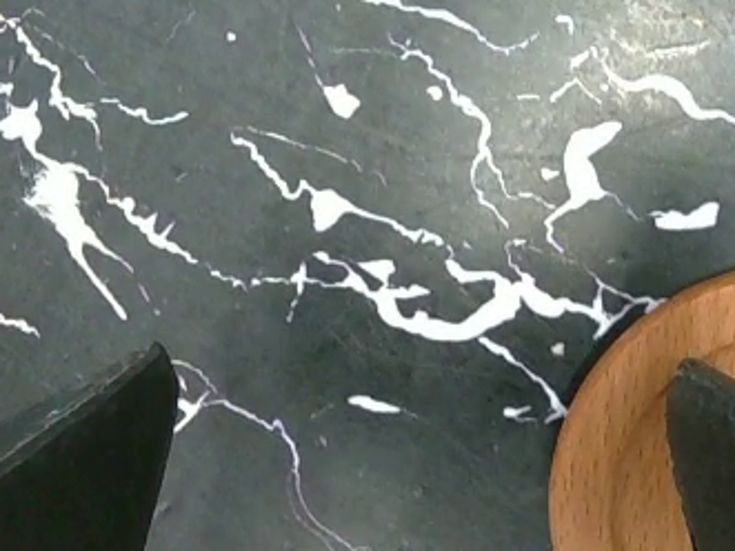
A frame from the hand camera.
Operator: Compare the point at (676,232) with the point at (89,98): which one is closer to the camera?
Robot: The point at (676,232) is closest.
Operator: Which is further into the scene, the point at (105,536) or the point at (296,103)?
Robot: It's the point at (296,103).
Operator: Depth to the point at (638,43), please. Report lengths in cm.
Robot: 15.1 cm, roughly.
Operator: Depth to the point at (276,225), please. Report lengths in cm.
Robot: Close to 17.4 cm.
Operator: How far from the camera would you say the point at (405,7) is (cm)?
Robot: Roughly 16.2 cm from the viewpoint.
